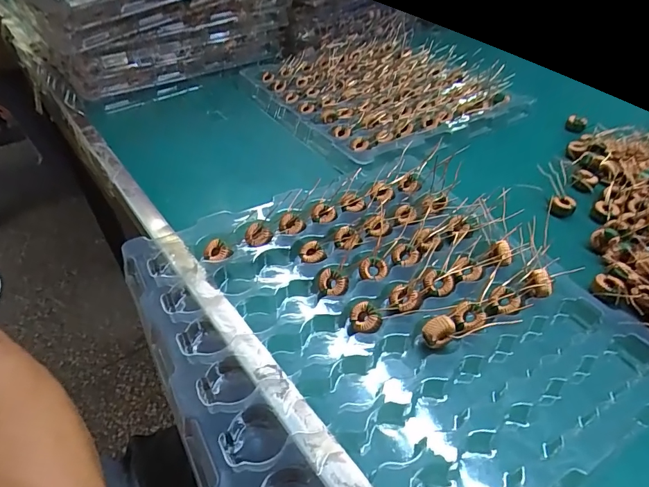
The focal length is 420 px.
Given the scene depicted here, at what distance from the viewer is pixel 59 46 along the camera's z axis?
0.505 m

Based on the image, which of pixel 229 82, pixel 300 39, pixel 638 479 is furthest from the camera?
pixel 300 39

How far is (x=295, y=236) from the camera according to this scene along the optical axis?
347 mm

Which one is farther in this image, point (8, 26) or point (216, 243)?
point (8, 26)

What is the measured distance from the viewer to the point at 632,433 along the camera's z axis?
244mm

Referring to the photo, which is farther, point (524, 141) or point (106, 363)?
point (106, 363)

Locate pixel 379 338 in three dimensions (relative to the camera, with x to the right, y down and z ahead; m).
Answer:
(0.036, 0.063, 0.277)

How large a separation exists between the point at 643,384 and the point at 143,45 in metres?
0.607

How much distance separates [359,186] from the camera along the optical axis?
39.5cm

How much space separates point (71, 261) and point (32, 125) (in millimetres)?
429

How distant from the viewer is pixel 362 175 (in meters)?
0.407

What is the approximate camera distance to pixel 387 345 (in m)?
0.279

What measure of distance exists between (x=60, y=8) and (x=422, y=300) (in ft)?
1.608

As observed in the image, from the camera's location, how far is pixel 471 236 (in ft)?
1.152

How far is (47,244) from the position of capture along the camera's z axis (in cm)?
140.0

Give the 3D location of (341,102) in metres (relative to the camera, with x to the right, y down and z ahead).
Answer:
(0.022, -0.182, 0.540)

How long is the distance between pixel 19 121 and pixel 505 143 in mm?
1405

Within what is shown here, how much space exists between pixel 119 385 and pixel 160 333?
35.80 inches

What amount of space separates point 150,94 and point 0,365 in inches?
15.00

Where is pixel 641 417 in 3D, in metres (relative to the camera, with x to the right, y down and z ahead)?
(0.186, 0.102, 0.246)

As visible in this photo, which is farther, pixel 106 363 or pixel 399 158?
pixel 106 363

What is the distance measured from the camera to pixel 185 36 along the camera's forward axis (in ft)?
1.882

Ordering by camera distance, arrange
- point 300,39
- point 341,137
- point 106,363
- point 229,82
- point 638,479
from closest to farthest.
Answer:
point 638,479 → point 341,137 → point 229,82 → point 300,39 → point 106,363
